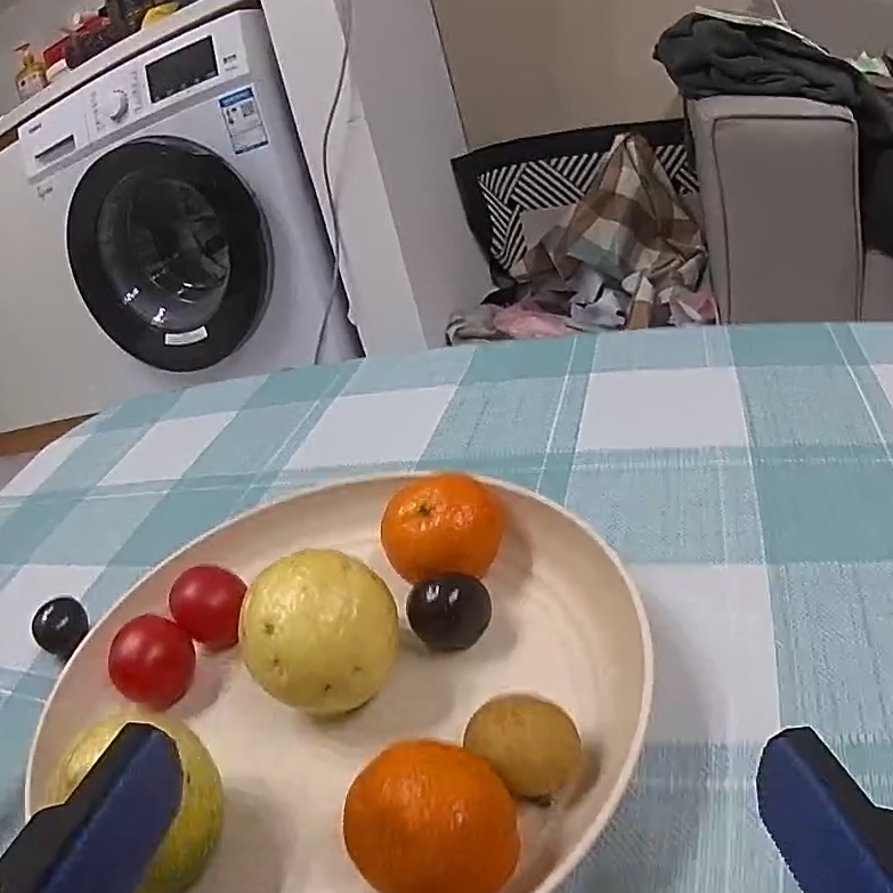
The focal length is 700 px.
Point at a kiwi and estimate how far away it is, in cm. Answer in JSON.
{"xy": [526, 745], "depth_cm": 16.2}
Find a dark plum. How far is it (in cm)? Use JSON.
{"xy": [448, 609], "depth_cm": 21.4}
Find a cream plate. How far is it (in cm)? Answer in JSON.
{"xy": [607, 699], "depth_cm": 18.7}
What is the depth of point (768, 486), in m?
0.259
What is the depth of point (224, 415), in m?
0.439
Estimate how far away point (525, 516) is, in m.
0.242
